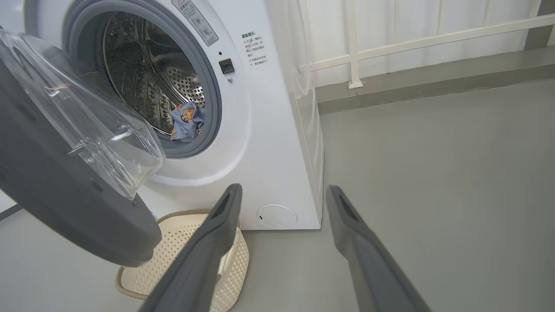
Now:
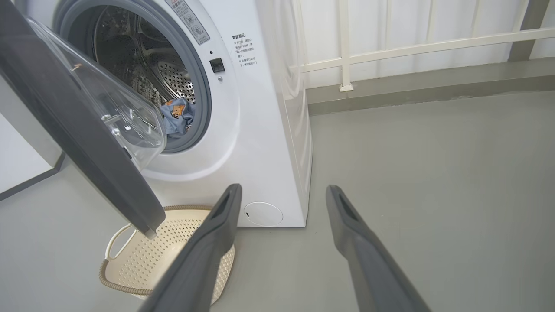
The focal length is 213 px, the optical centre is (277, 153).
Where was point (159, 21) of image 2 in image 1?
[167, 24]
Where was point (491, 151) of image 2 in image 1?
[512, 144]
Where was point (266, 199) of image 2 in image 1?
[279, 202]
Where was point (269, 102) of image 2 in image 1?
[280, 102]
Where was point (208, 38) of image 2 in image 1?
[216, 38]
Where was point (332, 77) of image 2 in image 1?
[341, 74]
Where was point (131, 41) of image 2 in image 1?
[139, 48]
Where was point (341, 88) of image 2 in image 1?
[350, 85]
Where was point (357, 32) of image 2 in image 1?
[364, 27]
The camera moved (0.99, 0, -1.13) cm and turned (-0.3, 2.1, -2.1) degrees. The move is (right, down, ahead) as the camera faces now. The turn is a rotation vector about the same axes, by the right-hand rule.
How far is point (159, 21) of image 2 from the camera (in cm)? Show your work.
In image 1: (167, 24)
Lens distortion: small
Without the rotation = (167, 24) rotated by (0.3, -2.1, 2.1) degrees = (162, 16)
Shift in y = 16 - 21 = -5 px, too small to triangulate
Depth by eye ~ 31.8 cm
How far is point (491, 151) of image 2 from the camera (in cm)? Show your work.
In image 1: (512, 144)
Lens distortion: too large to triangulate
Depth by eye ~ 66.2 cm
